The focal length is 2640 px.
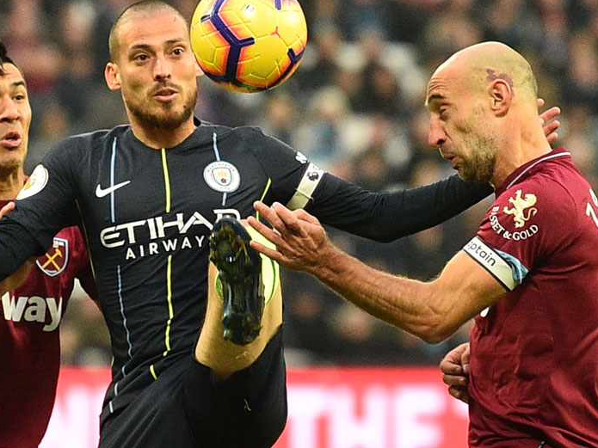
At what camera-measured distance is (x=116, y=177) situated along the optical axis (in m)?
9.43

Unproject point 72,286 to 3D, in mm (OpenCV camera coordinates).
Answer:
(-913, 253, 10646)

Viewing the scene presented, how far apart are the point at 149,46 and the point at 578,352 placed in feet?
6.65

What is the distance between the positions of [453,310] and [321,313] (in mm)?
11126

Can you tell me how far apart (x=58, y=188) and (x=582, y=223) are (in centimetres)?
192

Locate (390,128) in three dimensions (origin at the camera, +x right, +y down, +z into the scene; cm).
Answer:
(75, -79, 2183)

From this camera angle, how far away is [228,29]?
31.5ft

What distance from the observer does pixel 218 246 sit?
8.23 m

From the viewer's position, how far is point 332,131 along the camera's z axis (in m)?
21.7

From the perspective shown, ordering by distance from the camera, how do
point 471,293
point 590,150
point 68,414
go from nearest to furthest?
point 471,293
point 68,414
point 590,150

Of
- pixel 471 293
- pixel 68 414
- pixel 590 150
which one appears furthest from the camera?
pixel 590 150

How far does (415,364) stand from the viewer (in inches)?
751

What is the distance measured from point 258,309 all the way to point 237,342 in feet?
0.46

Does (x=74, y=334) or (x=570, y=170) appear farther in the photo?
(x=74, y=334)

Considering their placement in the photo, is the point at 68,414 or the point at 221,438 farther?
the point at 68,414

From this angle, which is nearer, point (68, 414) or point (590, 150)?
point (68, 414)

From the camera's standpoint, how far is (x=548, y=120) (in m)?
9.79

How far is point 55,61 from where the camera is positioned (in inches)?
856

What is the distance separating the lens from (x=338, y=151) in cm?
2156

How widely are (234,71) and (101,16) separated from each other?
1261cm

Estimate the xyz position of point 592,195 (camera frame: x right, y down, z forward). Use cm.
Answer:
(98, -10, 890)

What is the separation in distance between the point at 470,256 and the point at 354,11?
14945 mm

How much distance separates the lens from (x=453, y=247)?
19.9 meters
